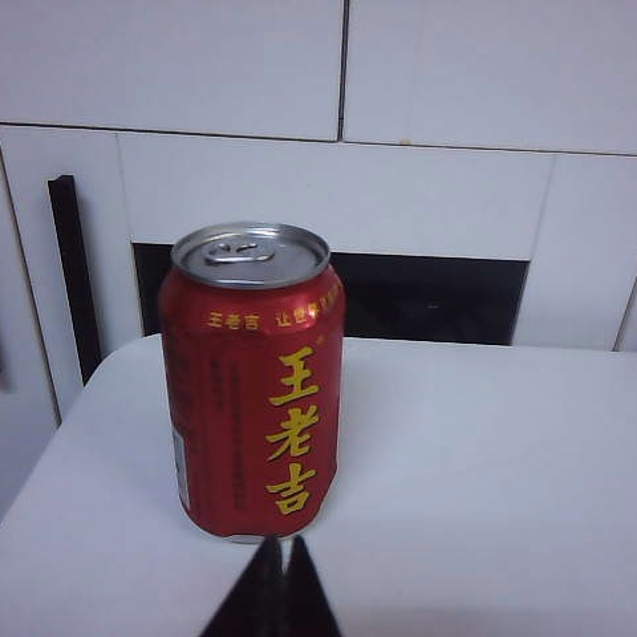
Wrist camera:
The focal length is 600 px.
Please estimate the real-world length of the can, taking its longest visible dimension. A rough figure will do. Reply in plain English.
Best guess, 12 centimetres.

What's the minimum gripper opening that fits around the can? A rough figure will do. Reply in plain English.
Something like 6 centimetres.

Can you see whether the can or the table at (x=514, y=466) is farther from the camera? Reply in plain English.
The table sits farther back.

